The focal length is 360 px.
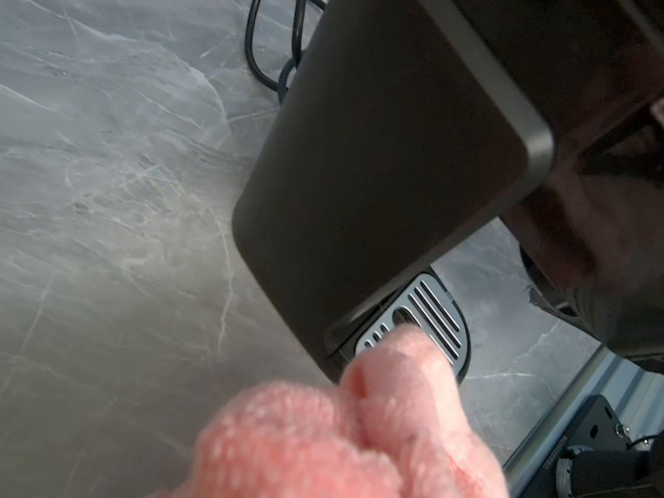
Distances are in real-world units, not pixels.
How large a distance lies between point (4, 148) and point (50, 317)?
10.1 centimetres

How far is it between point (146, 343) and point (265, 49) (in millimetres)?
273

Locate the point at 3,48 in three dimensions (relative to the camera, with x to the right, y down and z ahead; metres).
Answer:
(-0.210, -0.120, 0.245)

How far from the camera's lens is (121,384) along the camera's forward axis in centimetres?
19.5

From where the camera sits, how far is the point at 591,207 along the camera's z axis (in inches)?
4.28

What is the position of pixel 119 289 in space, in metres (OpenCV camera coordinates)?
(-0.123, 0.022, 0.214)

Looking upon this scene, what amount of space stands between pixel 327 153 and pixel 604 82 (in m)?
0.099

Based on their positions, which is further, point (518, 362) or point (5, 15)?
point (518, 362)

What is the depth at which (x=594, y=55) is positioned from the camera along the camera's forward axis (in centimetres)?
8.7

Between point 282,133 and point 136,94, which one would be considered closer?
point 282,133

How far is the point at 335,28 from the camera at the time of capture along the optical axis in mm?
132

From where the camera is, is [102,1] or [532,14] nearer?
[532,14]

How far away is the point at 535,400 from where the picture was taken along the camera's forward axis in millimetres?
321

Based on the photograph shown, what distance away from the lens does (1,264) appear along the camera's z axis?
196 millimetres

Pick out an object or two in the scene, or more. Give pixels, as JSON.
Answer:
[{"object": "bunched pink cloth", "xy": [344, 477]}]

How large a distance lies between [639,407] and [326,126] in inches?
18.69

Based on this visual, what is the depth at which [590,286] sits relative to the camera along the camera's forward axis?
0.128m

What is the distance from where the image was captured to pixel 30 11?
265 millimetres
